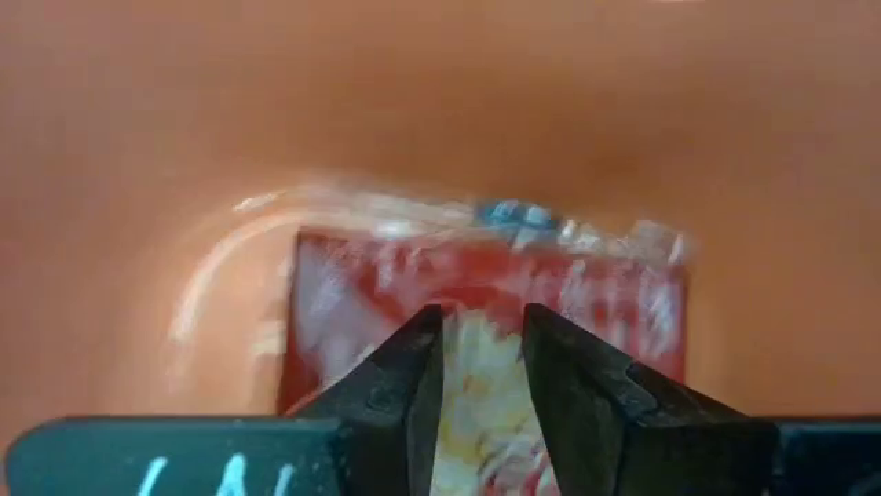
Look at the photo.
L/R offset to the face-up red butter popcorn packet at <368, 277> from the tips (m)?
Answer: Roughly 0.030 m to the left.
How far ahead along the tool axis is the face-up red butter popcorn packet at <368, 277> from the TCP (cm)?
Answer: Close to 1.0 cm.
